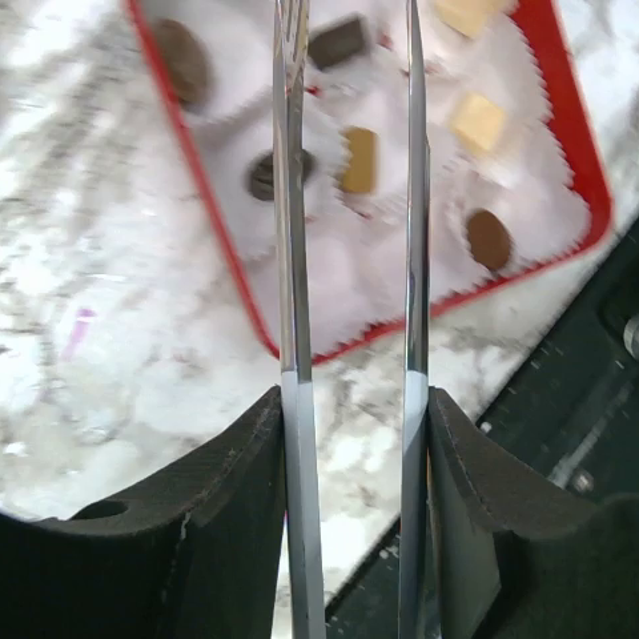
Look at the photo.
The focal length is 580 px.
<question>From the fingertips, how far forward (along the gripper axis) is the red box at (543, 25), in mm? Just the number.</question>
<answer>212</answer>
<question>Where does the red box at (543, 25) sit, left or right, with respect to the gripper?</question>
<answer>right</answer>
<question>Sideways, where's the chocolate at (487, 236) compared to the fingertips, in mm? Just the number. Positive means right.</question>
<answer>62</answer>
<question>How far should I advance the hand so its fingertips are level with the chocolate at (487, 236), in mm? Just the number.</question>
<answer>152</answer>
